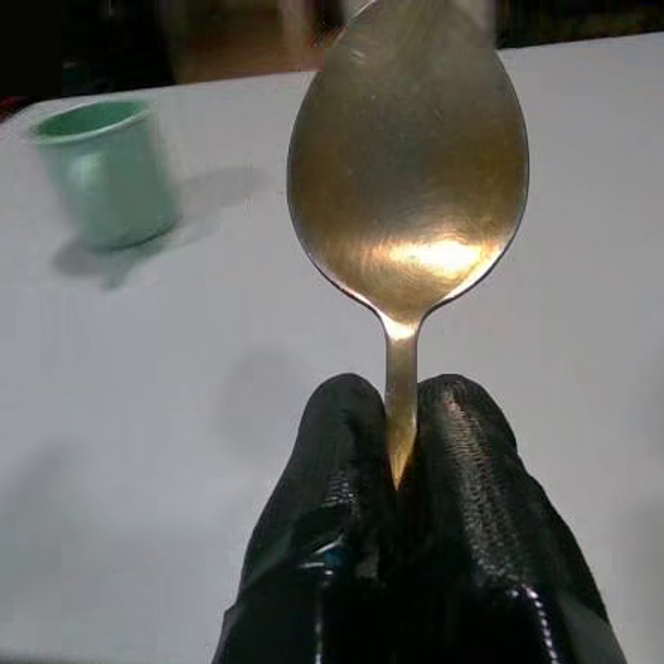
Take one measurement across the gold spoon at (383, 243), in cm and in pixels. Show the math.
True span ≈ 3.9 cm
Edge pixels: (301, 243), (510, 243)
Span in the image = 510 − 301 = 209 px
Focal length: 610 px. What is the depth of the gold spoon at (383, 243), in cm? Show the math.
Distance from the camera = focal length × true span ÷ span in the image = 610 × 3.9 ÷ 209 = 11.4 cm
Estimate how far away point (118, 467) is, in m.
0.255
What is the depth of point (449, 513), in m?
0.067
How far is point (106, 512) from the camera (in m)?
0.238
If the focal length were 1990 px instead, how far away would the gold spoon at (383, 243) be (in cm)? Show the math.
Distance from the camera = focal length × true span ÷ span in the image = 1990 × 3.9 ÷ 209 = 37.1 cm
